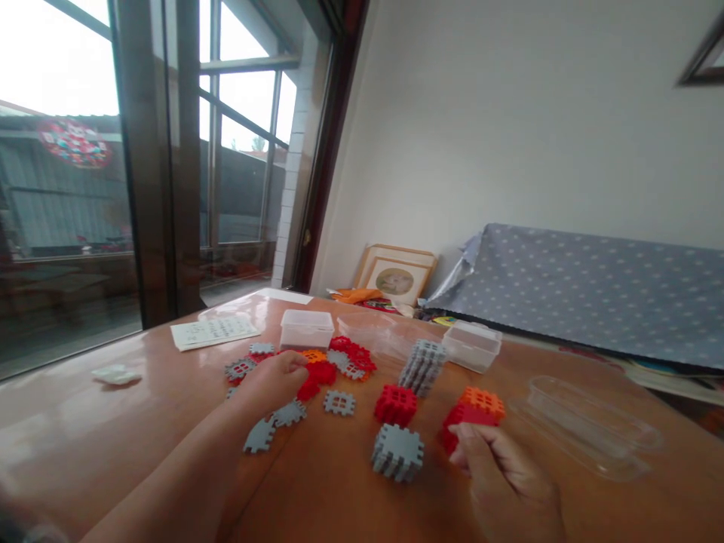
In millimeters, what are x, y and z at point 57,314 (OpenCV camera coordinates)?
(-2353, 439, 1585)

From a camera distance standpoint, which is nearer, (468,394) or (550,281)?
(468,394)

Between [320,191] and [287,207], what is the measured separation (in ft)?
0.922

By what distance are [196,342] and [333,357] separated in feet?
1.054

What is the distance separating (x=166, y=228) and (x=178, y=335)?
1.426 ft

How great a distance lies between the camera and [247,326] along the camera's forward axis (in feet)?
1.995

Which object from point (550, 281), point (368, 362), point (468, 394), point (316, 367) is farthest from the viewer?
point (550, 281)

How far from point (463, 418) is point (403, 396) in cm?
8.9

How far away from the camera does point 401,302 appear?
158.2 cm

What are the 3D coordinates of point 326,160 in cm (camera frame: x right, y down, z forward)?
(-20.7, -82.1, 136.4)

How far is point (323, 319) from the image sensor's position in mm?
567

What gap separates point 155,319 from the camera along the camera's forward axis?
0.728 metres

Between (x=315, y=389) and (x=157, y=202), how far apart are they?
724mm

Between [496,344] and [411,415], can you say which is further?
[496,344]

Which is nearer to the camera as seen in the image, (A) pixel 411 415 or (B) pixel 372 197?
(A) pixel 411 415

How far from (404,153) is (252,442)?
6.107 ft

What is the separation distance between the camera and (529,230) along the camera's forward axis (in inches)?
52.06

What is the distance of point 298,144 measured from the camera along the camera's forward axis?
4.559 ft

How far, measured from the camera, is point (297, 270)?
1605 mm

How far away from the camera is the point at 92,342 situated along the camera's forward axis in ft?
4.971

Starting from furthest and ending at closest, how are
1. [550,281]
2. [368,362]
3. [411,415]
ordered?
[550,281] → [368,362] → [411,415]

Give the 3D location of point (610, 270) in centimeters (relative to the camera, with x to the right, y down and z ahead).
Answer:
(120.8, -0.4, 134.3)

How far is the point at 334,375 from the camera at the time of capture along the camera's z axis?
478 millimetres
